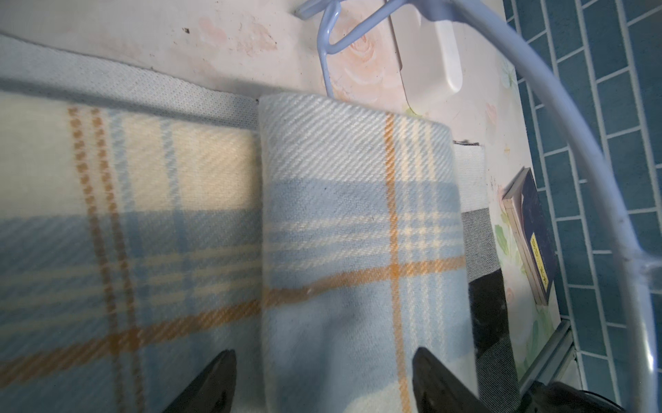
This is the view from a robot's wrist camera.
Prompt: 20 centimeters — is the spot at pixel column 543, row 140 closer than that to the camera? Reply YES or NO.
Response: NO

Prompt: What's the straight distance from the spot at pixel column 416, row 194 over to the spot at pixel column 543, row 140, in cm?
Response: 55.1 centimeters

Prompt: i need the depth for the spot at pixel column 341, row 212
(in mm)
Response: 112 millimeters

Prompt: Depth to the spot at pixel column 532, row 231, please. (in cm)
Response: 38.8 centimeters

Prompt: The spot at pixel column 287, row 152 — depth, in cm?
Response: 10.3 centimeters

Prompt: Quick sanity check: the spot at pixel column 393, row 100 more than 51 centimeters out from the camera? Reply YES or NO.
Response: NO

